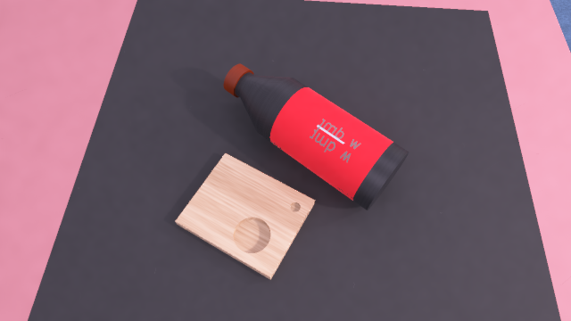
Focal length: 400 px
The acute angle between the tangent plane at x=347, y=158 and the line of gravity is 56°.
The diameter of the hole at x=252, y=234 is 3.2 cm.
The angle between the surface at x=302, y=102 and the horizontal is 3°.
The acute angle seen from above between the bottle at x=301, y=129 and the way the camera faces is 53°.
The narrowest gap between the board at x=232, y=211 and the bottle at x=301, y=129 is 1.9 cm.
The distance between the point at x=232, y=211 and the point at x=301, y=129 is 9.4 cm.
